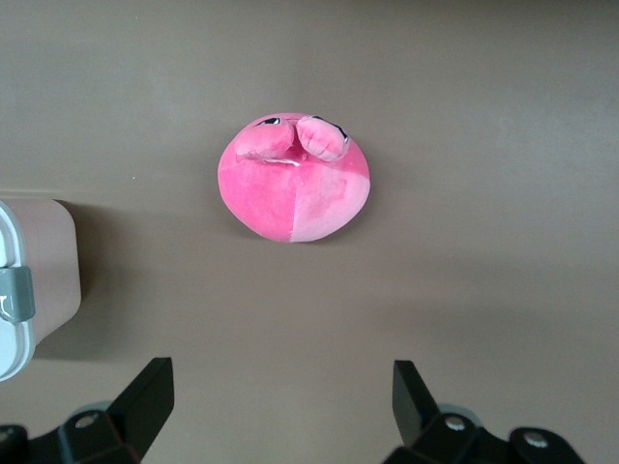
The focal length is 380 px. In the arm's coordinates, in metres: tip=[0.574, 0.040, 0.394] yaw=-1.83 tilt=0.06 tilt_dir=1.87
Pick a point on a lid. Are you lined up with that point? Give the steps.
Lid: pixel (17, 342)
Going straight down, the gripper lands at: (316, 234)
Offset right in the image ≈ -0.349 m
Offset up in the image ≈ -0.105 m
Image right, in the arm's axes = (cos(yaw), sin(yaw)) = (cos(-1.83), sin(-1.83)) = (-0.256, -0.967)
Image up, in the arm's axes = (-sin(yaw), cos(yaw)) = (0.967, -0.256)
Move = offset right × image right + offset up × image up = -0.349 × (-0.256, -0.967) + (-0.105) × (0.967, -0.256) = (-0.012, 0.364) m
Goal = tip + move = (0.574, 0.040) + (-0.012, 0.364) = (0.562, 0.404) m
Distance to move = √((-0.012)² + 0.364²) = 0.364 m
Lined up (within 0.02 m)? 0.364 ≥ 0.02, so no
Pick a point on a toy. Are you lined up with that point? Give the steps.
Toy: pixel (293, 176)
Going straight down, the gripper lands at: (316, 234)
Offset right in the image ≈ -0.018 m
Offset up in the image ≈ 0.085 m
Image right, in the arm's axes = (cos(yaw), sin(yaw)) = (cos(-1.83), sin(-1.83)) = (-0.256, -0.967)
Image up, in the arm's axes = (-sin(yaw), cos(yaw)) = (0.967, -0.256)
Move = offset right × image right + offset up × image up = -0.018 × (-0.256, -0.967) + 0.085 × (0.967, -0.256) = (0.087, -0.004) m
Goal = tip + move = (0.574, 0.040) + (0.087, -0.004) = (0.661, 0.036) m
Distance to move = √(0.087² + (-0.004)²) = 0.087 m
Lined up (within 0.02 m)? 0.087 ≥ 0.02, so no
